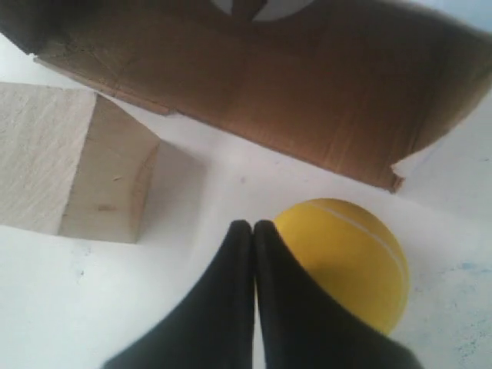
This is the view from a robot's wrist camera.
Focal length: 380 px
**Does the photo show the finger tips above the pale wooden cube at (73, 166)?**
no

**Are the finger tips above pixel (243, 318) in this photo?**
yes

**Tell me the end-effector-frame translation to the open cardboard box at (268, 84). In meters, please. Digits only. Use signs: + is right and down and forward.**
[0.013, -0.045, 0.113]

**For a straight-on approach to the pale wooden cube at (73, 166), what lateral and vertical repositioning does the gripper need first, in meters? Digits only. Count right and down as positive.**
[-0.072, -0.019]

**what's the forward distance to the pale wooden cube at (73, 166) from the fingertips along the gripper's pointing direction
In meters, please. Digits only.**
0.049

